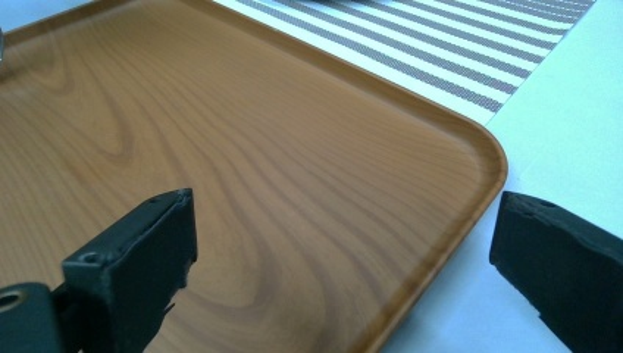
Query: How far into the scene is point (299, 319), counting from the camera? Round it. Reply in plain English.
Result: Point (299, 319) sits 12 centimeters from the camera.
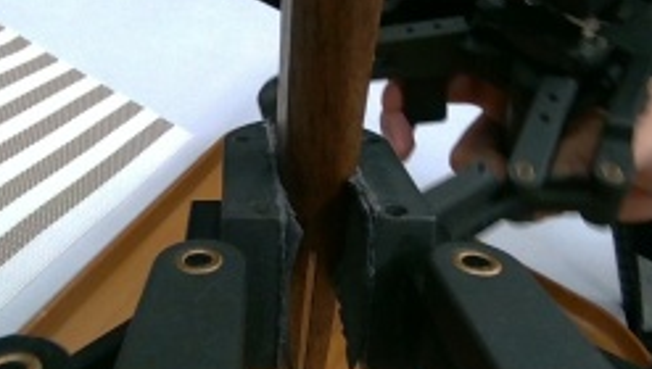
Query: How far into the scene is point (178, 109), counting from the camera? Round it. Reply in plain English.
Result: Point (178, 109) sits 36 centimeters from the camera.
